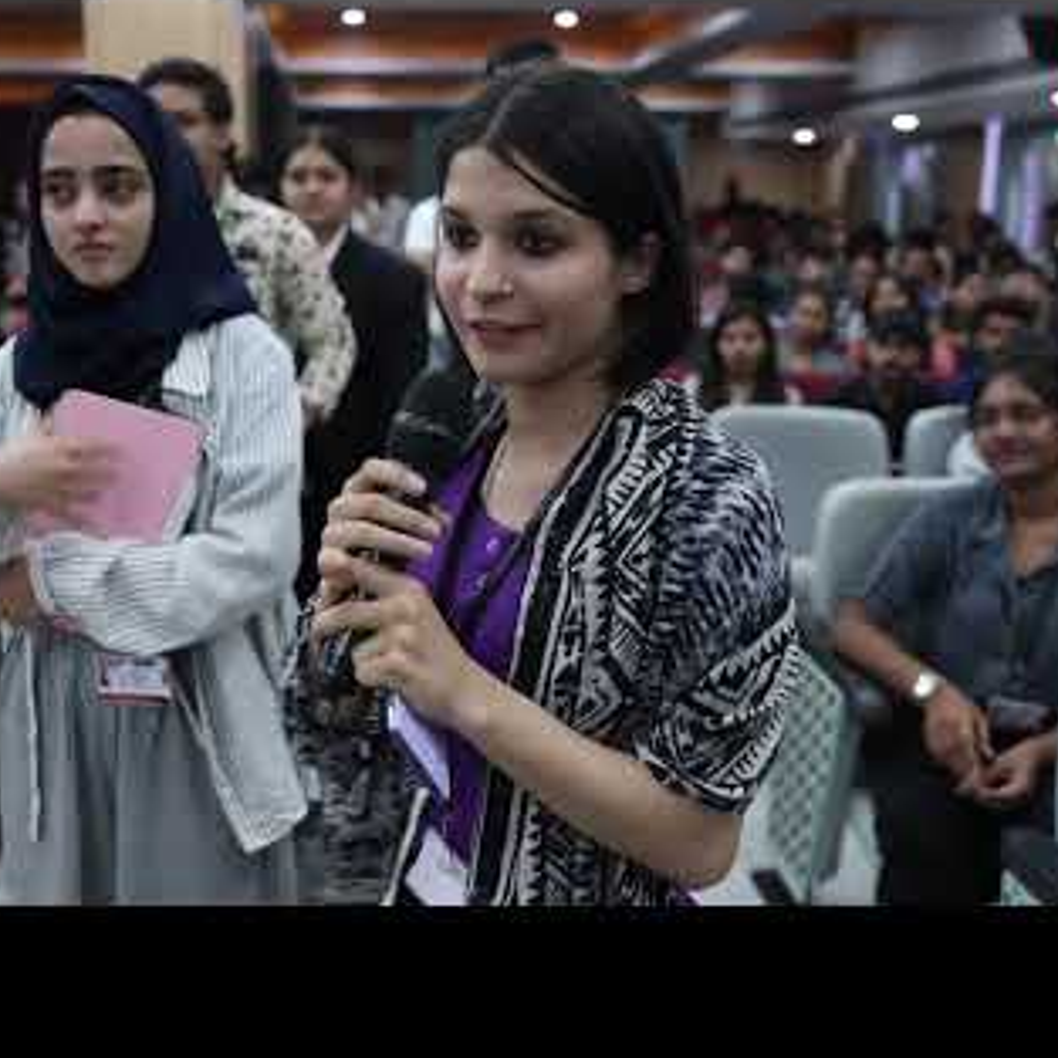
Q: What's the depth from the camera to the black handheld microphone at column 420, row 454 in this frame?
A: 173.8 cm from the camera.
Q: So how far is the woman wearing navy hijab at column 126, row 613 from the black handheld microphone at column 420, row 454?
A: Close to 59.6 cm.
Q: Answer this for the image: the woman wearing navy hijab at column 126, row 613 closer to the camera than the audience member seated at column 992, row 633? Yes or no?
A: Yes.
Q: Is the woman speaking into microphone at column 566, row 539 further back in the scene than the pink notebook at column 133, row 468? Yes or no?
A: No.
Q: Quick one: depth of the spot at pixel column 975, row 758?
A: Roughly 300.6 cm.
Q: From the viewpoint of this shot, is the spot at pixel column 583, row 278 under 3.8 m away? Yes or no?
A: Yes.
